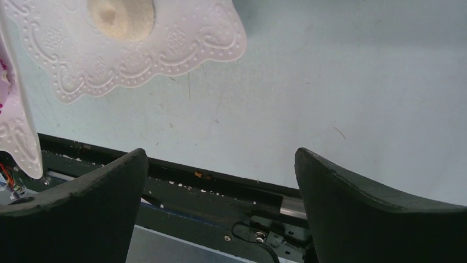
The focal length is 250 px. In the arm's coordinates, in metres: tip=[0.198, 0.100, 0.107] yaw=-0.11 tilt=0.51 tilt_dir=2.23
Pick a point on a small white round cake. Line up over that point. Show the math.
Small white round cake: pixel (119, 0)
Spot straight below the gripper: (261, 87)
Gap right in the image ≈ -0.114 m
Gap up in the image ≈ 0.075 m
Image right, in the arm's axes = (cos(yaw), sin(yaw)) = (cos(-0.11), sin(-0.11)) = (0.994, -0.110)
Image up, in the arm's axes = (-sin(yaw), cos(yaw)) = (0.110, 0.994)
Move = gap right × image right + gap up × image up = -0.114 × (0.994, -0.110) + 0.075 × (0.110, 0.994) = (-0.105, 0.087) m
New position = tip + move = (0.198, 0.100) + (-0.105, 0.087) = (0.093, 0.187) m
Length of the move = √((-0.105)² + 0.087²) = 0.136 m
Lined up before the move (within 0.02 m)? 0.136 ≥ 0.02, so no
